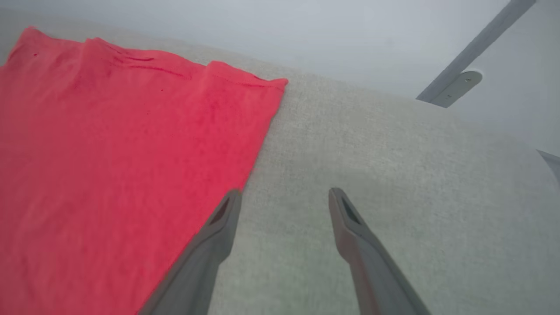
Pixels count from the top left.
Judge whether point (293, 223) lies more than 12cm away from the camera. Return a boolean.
true
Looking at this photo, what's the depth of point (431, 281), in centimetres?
19.9
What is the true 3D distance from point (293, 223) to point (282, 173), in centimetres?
5.1
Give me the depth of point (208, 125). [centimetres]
24.4
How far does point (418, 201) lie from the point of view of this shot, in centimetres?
22.3
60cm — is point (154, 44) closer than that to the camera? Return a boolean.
true
